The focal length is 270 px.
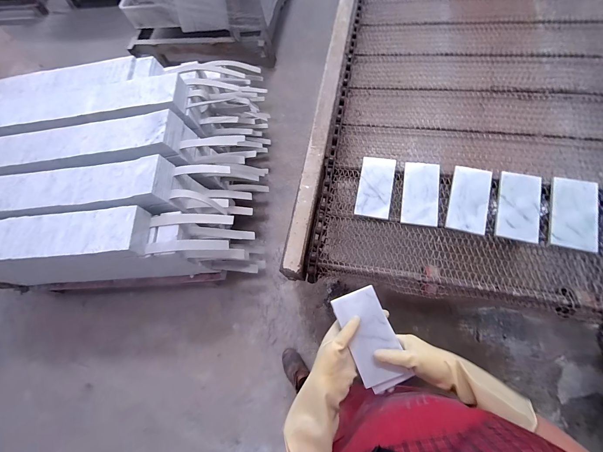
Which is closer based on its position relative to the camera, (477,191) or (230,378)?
(477,191)

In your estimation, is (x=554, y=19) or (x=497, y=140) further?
(x=554, y=19)

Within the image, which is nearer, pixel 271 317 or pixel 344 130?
pixel 344 130

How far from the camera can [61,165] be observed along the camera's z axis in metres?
1.06

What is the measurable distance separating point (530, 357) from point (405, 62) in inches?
51.48

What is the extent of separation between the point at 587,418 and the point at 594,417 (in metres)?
0.03

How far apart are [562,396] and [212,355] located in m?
1.52

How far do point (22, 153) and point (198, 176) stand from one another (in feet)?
2.25

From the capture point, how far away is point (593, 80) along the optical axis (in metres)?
0.71

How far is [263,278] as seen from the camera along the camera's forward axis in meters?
1.39

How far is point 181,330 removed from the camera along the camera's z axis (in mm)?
1398

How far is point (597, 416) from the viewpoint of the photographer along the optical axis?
108.8 centimetres

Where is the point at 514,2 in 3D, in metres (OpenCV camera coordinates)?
(0.672, -0.703, 0.849)

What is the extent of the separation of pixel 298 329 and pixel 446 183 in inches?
37.98

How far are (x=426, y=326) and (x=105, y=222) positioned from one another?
1.38m

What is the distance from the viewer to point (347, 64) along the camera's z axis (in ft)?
2.65

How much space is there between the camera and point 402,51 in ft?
2.64

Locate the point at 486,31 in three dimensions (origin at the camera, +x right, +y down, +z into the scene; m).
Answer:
(0.555, -0.582, 0.807)

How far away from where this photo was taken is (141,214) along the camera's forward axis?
93.5cm

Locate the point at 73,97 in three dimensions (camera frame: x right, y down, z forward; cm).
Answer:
(-101.2, -56.9, 119.1)

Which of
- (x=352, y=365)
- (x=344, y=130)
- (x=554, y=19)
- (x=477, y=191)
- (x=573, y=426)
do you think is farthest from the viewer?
(x=573, y=426)

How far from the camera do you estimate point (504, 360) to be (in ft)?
3.82

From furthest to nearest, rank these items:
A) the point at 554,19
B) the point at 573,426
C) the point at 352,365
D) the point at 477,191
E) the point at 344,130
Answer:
the point at 573,426 → the point at 554,19 → the point at 344,130 → the point at 477,191 → the point at 352,365
